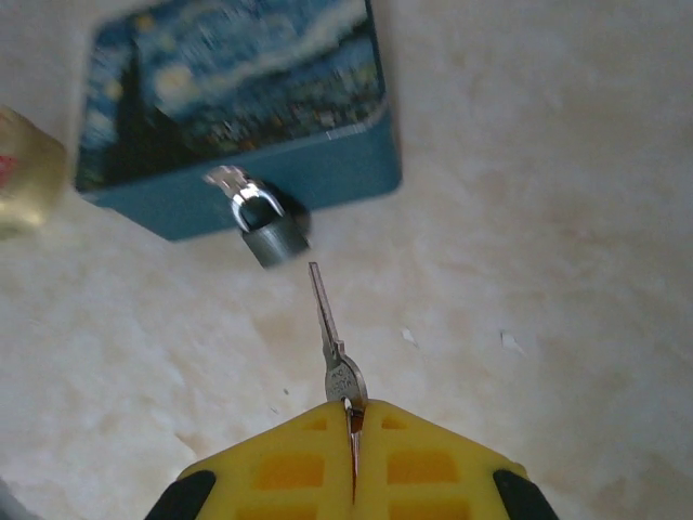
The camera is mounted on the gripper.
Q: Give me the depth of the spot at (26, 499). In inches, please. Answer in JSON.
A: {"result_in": 10.1}
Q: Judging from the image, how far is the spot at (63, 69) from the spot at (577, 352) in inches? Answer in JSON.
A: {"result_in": 18.4}
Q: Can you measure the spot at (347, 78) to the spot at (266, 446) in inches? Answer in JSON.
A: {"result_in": 7.0}
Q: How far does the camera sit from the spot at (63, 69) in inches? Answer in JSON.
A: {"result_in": 15.1}
